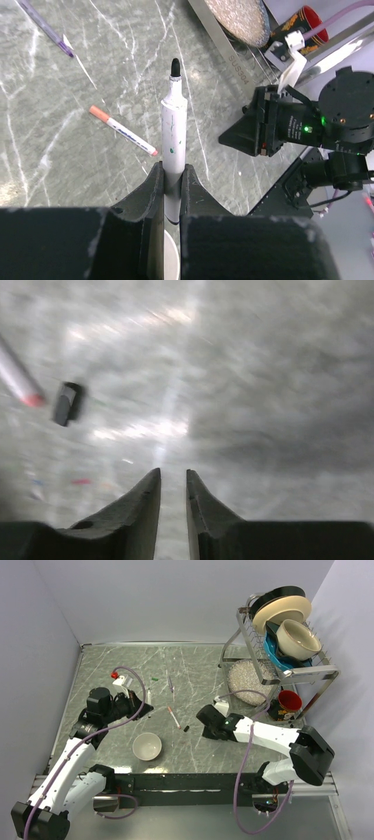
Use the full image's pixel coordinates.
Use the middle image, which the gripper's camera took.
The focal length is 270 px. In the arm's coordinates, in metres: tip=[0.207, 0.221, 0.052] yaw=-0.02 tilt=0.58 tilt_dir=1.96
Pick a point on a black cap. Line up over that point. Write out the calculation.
Black cap: at (66, 404)
Spot straight below the gripper: (191, 449)
Offset right in the picture ≈ -0.090 m
Offset up in the picture ≈ 0.029 m
Picture right, in the arm's axes = (cos(yaw), sin(yaw)) = (cos(-0.02), sin(-0.02)) = (1.000, -0.020)
Picture up, in the arm's axes = (-sin(yaw), cos(yaw)) = (0.020, 1.000)
Move = offset right × picture right + offset up × picture up = -0.090 × (1.000, -0.020) + 0.029 × (0.020, 1.000) = (-0.089, 0.031) m
New position = tip + move = (0.207, 0.221) + (-0.089, 0.031) = (0.118, 0.252) m
Distance to move = √((-0.089)² + 0.031²) = 0.094 m
Lined up already (within 0.02 m)? 0.094 ≥ 0.02, so no
